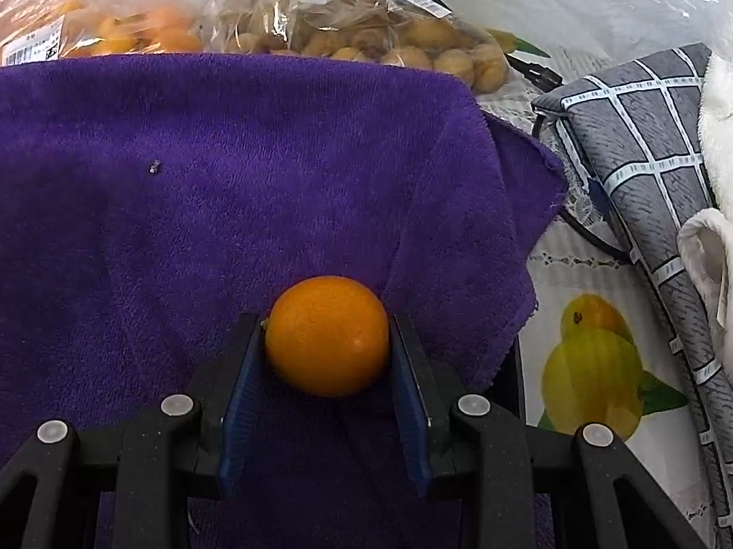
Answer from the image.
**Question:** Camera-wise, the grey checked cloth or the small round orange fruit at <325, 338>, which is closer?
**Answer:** the small round orange fruit

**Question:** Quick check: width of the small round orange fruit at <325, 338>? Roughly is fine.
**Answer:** about 3 cm

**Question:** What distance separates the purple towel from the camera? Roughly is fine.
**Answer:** about 14 cm

